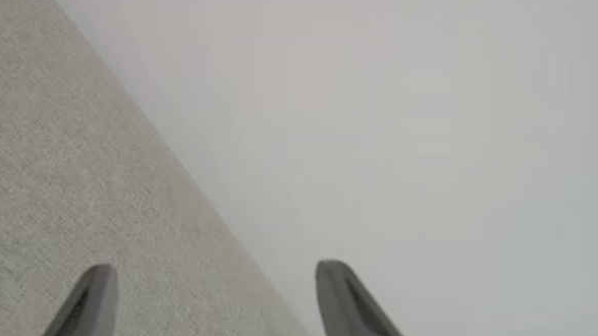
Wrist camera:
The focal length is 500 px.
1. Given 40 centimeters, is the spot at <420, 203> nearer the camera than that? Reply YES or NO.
NO.
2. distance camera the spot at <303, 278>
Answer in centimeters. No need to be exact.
71 centimeters.
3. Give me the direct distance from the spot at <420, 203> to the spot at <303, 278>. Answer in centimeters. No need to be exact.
19 centimeters.
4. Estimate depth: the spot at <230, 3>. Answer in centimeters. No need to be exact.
53 centimeters.
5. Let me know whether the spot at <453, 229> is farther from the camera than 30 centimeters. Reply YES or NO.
YES.
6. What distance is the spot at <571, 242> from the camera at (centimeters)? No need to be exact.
71 centimeters.
